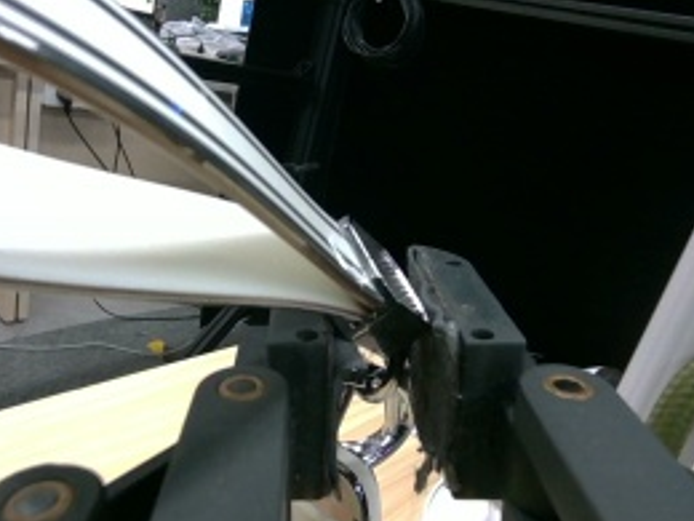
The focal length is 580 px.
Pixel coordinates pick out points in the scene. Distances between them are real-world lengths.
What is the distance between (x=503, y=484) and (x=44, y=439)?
0.312 m

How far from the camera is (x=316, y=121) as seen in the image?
4.117 feet

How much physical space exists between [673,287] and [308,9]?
119.4 cm

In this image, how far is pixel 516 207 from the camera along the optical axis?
44.23 inches

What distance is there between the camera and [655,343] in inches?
4.85

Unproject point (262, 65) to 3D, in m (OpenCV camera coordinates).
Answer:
(-0.176, -0.406, 1.194)

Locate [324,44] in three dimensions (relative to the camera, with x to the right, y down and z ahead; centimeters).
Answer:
(-4.9, -45.3, 120.8)

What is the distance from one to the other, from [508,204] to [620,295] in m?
0.259

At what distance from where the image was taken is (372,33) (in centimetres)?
119.2

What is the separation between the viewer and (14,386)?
1.330 meters

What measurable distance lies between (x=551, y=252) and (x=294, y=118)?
0.612 m

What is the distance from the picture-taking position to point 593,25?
3.230 ft

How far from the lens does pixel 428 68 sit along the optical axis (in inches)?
46.51

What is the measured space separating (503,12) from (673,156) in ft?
1.309

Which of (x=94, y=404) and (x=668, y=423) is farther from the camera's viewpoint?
(x=94, y=404)

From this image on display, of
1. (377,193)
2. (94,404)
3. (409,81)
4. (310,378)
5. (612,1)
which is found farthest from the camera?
(377,193)

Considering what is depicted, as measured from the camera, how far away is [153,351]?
1609mm

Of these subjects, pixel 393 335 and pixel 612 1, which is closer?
pixel 393 335

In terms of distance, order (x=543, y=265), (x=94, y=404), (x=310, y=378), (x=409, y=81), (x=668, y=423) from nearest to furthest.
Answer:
(x=310, y=378) < (x=668, y=423) < (x=94, y=404) < (x=543, y=265) < (x=409, y=81)

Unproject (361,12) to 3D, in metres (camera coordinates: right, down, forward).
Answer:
(0.028, -0.500, 1.160)

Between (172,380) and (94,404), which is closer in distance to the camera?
(94,404)

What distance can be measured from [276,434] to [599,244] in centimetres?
107.6

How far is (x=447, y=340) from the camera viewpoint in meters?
0.083
